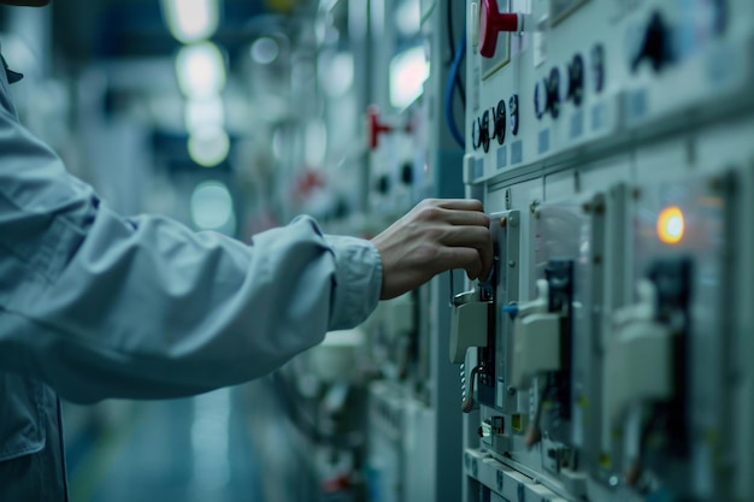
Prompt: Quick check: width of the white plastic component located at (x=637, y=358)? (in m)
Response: 0.05m

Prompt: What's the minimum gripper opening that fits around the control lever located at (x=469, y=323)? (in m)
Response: 0.04m

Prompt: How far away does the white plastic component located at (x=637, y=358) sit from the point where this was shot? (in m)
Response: 1.03m

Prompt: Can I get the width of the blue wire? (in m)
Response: 0.01m

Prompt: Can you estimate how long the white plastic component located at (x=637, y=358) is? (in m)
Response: 0.12m

